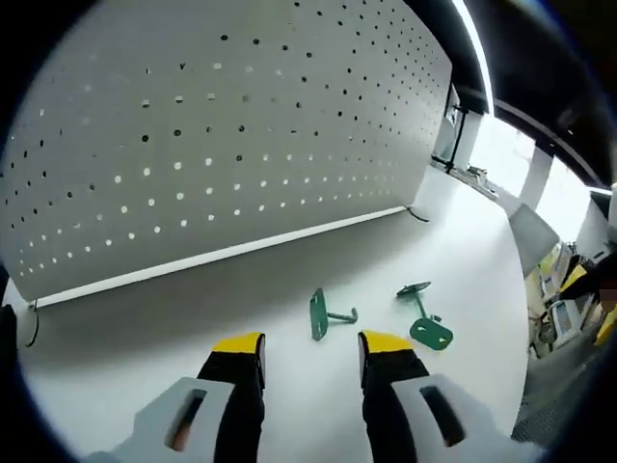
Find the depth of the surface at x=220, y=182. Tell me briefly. Estimated at 15.6 cm.
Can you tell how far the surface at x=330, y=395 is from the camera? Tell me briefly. Around 10.9 cm.
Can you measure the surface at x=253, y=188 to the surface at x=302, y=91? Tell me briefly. It comes to 10.1 cm.
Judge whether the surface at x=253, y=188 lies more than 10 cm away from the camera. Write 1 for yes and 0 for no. 1
